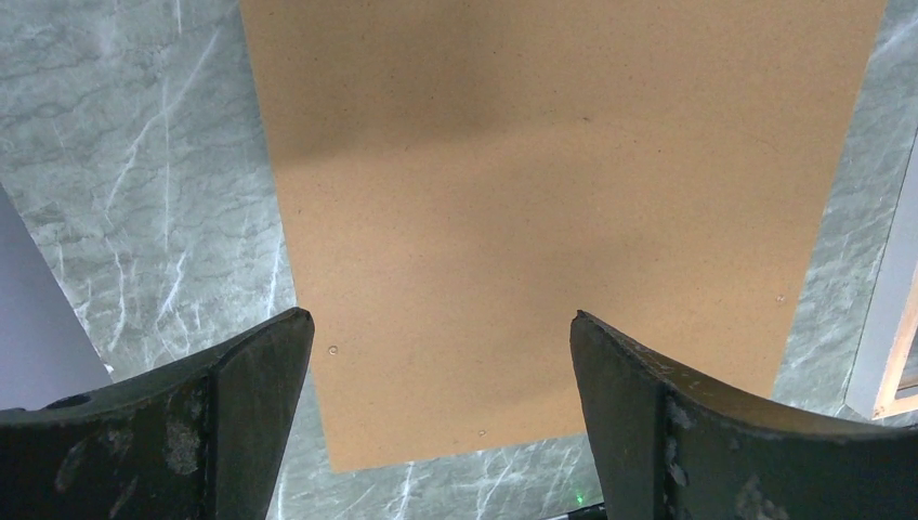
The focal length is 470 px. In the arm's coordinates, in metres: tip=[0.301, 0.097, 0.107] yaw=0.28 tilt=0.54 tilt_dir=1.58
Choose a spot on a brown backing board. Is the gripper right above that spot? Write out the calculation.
Brown backing board: pixel (549, 157)
Spot straight below the gripper: (417, 229)
Gap right in the image ≈ 0.067 m
Gap up in the image ≈ 0.035 m
Image right, in the arm's axes = (cos(yaw), sin(yaw)) = (cos(0.28), sin(0.28)) = (0.961, 0.276)
Image up, in the arm's axes = (-sin(yaw), cos(yaw)) = (-0.276, 0.961)
Move = gap right × image right + gap up × image up = 0.067 × (0.961, 0.276) + 0.035 × (-0.276, 0.961) = (0.055, 0.052) m
Goal = tip + move = (0.301, 0.097) + (0.055, 0.052) = (0.356, 0.149) m
Distance to move = √(0.055² + 0.052²) = 0.076 m
Lined up (within 0.02 m)? 0.076 ≥ 0.02, so no
